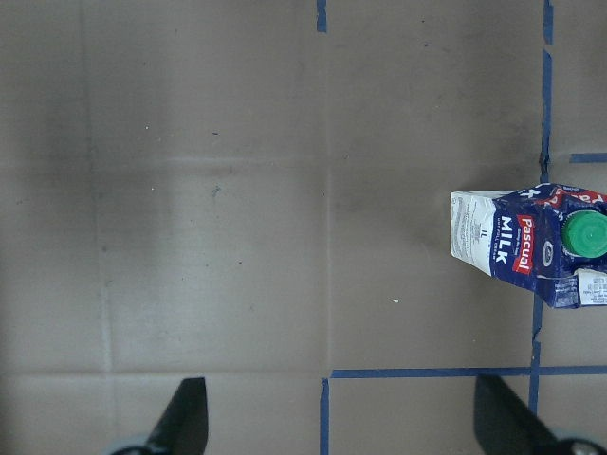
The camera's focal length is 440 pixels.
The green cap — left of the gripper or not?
No
